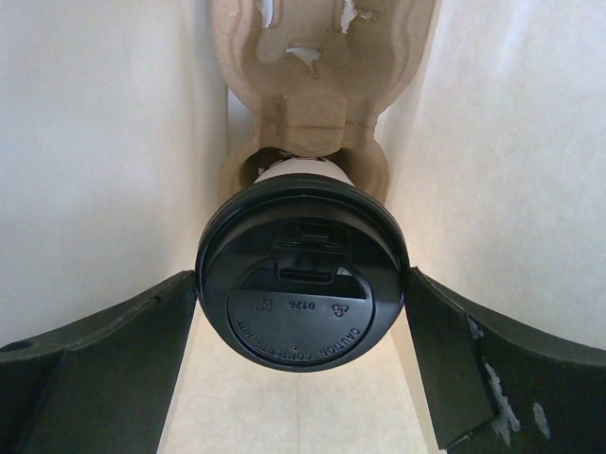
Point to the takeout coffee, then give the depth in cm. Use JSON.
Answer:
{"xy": [300, 317], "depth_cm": 14.1}

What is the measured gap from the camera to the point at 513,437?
0.073m

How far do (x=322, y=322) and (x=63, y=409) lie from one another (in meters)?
0.090

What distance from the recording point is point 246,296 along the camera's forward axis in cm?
13.9

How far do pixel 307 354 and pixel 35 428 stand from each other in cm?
9.8

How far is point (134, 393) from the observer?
0.312ft

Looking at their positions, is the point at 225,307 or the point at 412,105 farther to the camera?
the point at 412,105

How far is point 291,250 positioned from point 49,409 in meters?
0.082

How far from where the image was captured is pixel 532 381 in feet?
0.216

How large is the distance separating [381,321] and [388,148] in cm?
17.2

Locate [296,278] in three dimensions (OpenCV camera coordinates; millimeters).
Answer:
(-2, 17, 136)

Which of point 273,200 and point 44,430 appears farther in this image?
point 273,200

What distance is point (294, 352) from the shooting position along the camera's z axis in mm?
147

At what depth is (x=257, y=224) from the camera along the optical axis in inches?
5.09

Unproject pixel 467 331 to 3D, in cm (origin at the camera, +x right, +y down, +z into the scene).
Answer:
(4.1, 2.5, 9.2)

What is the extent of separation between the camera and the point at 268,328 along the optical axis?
0.143 metres

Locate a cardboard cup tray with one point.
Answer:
(318, 84)

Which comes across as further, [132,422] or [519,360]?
[132,422]

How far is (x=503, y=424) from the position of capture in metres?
0.076
